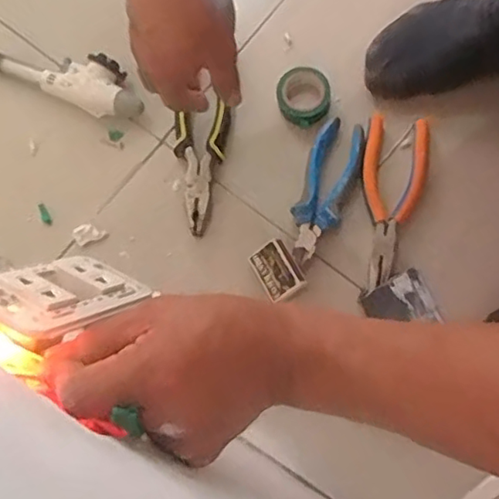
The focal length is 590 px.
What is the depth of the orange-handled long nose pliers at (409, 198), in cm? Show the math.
Opposite edges: (384, 122), (364, 294)
Actual size parallel to the image plane ≈ 17.3 cm
Size in pixels = √((384 - 364)² + (294 - 122)²) = 173 px
Distance from the camera = focal length × actual size / size in pixels = 590 × 17.3 / 173 = 59.0 cm
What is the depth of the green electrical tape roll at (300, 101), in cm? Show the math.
Opposite edges: (303, 66), (303, 130)
Actual size parallel to the image plane ≈ 6.7 cm
Size in pixels = 130 - 66 = 64 px
Distance from the camera = focal length × actual size / size in pixels = 590 × 6.7 / 64 = 61.8 cm
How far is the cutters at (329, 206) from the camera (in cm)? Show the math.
Opposite edges: (339, 117), (296, 257)
Actual size parallel to the image plane ≈ 14.7 cm
Size in pixels = √((339 - 296)² + (257 - 117)²) = 146 px
Distance from the camera = focal length × actual size / size in pixels = 590 × 14.7 / 146 = 59.4 cm
